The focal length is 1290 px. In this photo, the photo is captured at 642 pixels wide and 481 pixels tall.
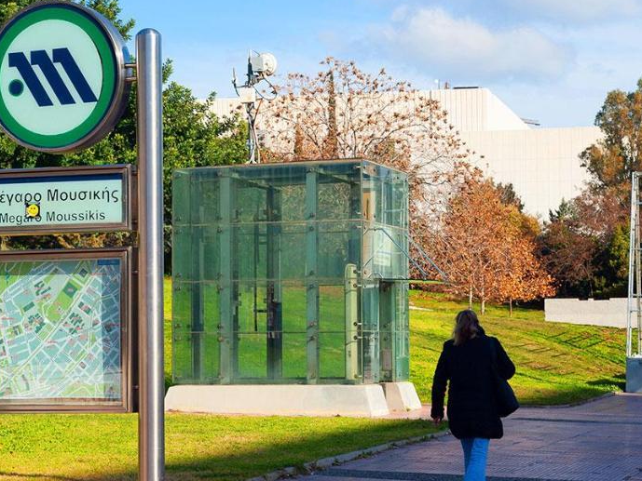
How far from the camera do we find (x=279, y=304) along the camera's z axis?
768 inches

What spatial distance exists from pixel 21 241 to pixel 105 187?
3161cm

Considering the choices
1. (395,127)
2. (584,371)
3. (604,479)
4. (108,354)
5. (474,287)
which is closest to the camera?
(108,354)

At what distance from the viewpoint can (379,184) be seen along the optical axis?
20063 mm

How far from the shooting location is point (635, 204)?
28.3 m

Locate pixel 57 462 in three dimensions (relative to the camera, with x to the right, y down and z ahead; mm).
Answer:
(-2663, 2249, 13122)

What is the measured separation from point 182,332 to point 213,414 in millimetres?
1536

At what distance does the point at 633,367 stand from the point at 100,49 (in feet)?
69.0

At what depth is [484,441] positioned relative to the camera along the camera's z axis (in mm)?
10003

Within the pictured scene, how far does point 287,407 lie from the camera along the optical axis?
756 inches

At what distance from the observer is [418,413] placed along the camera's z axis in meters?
19.7

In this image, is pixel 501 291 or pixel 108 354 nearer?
pixel 108 354

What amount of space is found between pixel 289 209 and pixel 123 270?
37.5ft

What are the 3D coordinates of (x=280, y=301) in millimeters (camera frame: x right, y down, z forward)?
(-619, 929, 19517)

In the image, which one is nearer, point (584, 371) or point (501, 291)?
point (584, 371)

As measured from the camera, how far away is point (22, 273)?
8529 millimetres

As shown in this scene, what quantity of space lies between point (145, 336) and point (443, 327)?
100 feet

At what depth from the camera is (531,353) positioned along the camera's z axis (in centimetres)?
3604

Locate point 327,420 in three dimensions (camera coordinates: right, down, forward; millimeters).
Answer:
(93, 2532, 18198)

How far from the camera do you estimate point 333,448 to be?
14566mm

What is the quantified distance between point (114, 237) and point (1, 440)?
22.3 metres

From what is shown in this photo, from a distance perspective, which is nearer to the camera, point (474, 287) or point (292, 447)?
point (292, 447)

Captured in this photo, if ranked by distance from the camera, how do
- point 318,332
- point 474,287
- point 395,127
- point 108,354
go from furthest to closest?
point 474,287 > point 395,127 > point 318,332 > point 108,354
